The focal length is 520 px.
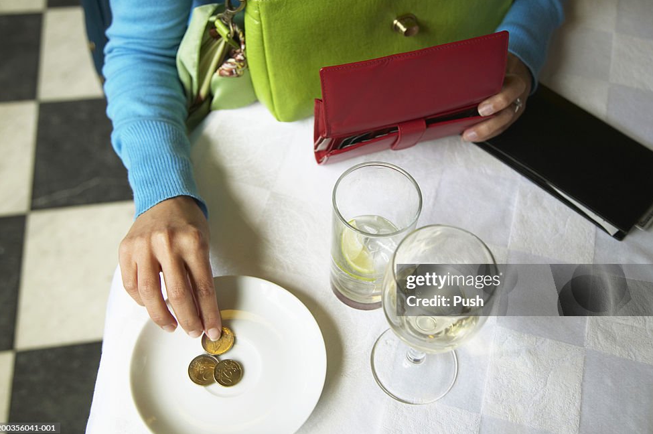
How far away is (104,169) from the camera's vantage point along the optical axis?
55.9 inches

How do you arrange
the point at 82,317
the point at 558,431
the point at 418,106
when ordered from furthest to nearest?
the point at 82,317 > the point at 418,106 > the point at 558,431

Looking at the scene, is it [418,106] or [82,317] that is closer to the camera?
[418,106]

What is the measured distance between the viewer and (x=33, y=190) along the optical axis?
1382mm

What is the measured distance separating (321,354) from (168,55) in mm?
465

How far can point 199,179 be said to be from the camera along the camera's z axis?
0.66 metres

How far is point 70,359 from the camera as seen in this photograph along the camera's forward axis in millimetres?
1194

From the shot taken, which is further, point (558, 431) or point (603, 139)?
point (603, 139)

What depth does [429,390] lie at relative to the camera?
1.72 feet

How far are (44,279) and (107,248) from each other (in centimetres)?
16

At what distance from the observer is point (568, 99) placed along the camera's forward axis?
0.73 meters

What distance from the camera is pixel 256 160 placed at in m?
0.66

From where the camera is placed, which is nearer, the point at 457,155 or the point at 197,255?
the point at 197,255

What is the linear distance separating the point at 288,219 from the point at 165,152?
0.17 m

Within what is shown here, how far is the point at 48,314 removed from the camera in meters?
1.24

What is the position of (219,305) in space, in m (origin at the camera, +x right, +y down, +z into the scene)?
(-0.12, 0.10, 0.56)

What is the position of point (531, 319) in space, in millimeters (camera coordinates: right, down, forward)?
(226, 113, 567)

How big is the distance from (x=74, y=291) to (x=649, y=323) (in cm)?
121

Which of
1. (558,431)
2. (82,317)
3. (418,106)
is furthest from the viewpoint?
(82,317)

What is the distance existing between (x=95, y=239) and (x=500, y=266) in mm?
1084

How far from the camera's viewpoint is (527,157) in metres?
0.66

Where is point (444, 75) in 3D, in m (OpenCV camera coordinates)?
(0.14, -0.16, 0.60)

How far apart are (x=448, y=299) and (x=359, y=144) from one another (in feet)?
0.80
